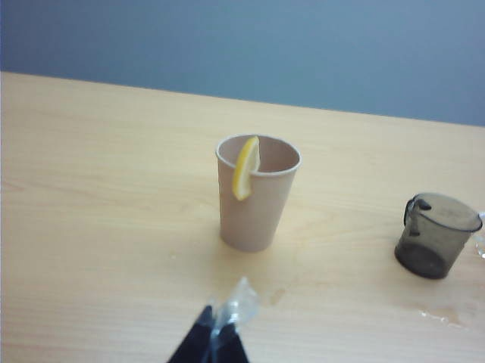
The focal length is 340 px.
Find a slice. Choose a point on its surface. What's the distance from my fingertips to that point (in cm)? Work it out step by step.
Where the fingertips would meet: at (215, 320), depth: about 9.5 cm
Slice: at (245, 169), depth: about 24.7 cm
Ahead = object depth - fingertip depth = 24.7 - 9.5 = 15.2 cm
Right of the fingertips: about 0.7 cm
Down from the fingertips: about -4.8 cm
Distance = sqrt(ahead^2 + right^2 + down^2) = sqrt(15.2^2 + 0.7^2 + (-4.8)^2) = 16.0 cm
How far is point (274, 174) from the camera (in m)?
0.27
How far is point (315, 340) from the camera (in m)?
0.25
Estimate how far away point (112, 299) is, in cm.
25.9
